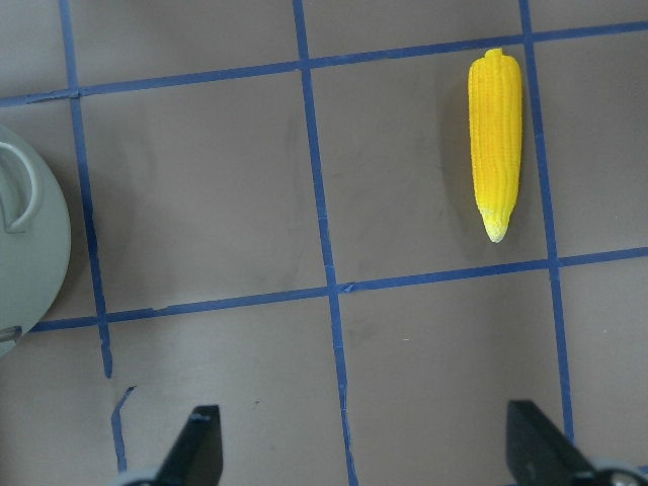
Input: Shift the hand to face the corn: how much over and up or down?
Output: 14.6 cm right, 12.0 cm up
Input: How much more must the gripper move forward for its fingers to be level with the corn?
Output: ~30.6 cm
